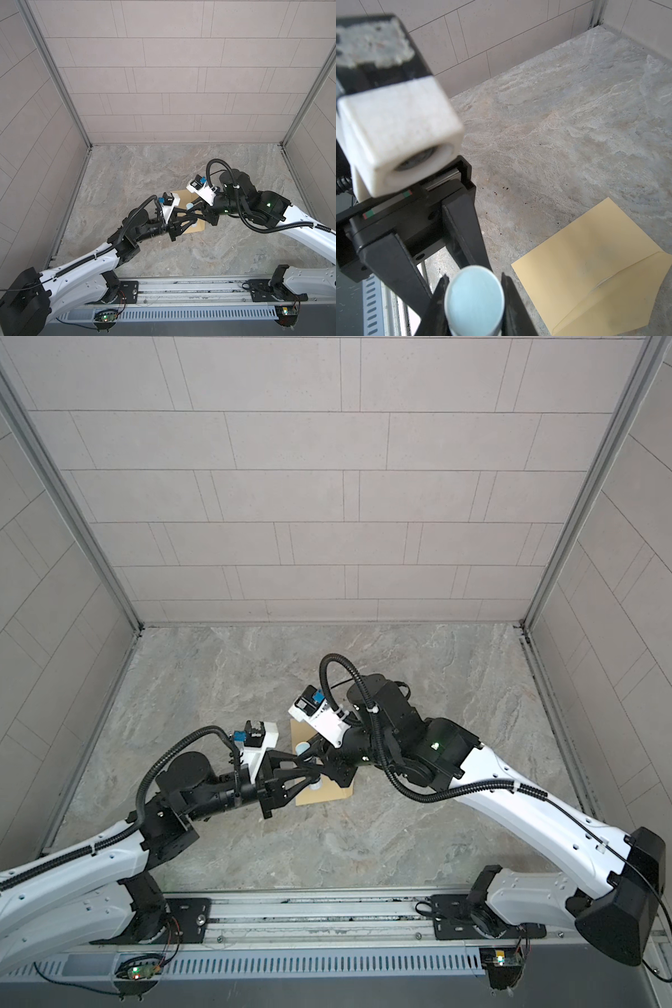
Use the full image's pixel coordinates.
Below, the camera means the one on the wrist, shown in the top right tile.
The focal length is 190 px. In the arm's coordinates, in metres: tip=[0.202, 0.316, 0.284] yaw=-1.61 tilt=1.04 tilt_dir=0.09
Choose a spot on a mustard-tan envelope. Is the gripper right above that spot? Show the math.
Mustard-tan envelope: at (596, 267)
Spot straight below the gripper: (474, 289)
Error right in the picture ≈ 0.150 m
Error up in the picture ≈ 0.044 m
Picture right, in the arm's axes = (cos(yaw), sin(yaw)) = (cos(-1.61), sin(-1.61)) = (-0.039, -0.999)
Picture up, in the arm's axes = (-sin(yaw), cos(yaw)) = (0.999, -0.039)
Move = error right × picture right + error up × picture up = 0.150 × (-0.039, -0.999) + 0.044 × (0.999, -0.039) = (0.038, -0.152) m
Goal = tip + move = (0.202, 0.316) + (0.038, -0.152) = (0.240, 0.164) m
Distance to move = √(0.038² + (-0.152)²) = 0.157 m
Lined up (within 0.02 m)? 0.157 ≥ 0.02, so no
